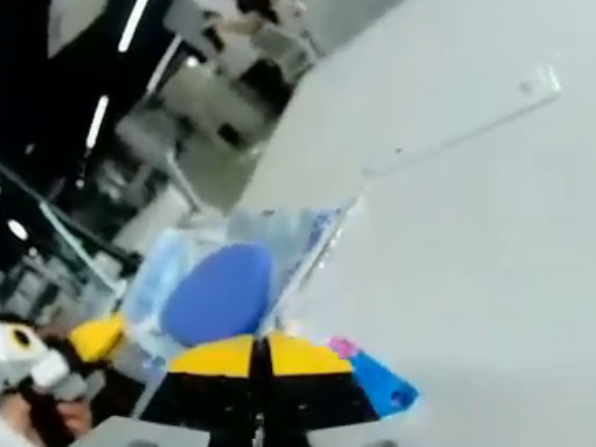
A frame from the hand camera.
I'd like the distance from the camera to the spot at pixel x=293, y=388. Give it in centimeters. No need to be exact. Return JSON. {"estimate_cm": 8}
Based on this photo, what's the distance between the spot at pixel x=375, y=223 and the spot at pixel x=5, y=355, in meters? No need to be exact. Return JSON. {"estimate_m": 0.43}
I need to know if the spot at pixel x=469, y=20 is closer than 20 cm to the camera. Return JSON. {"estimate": false}
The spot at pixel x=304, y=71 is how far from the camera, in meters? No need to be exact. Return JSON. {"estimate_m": 2.86}
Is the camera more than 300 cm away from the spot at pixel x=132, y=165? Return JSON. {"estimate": true}
